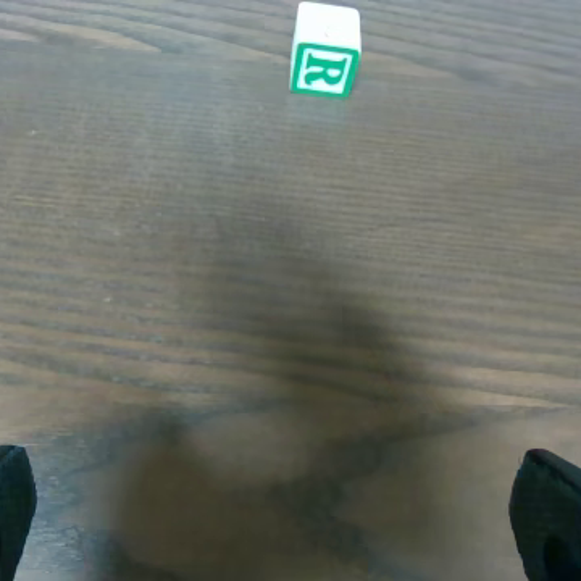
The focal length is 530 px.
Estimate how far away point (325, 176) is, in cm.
24.0
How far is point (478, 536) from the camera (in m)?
0.171
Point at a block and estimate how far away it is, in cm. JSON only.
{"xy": [326, 33], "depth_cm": 24.3}
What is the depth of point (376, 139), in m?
0.254
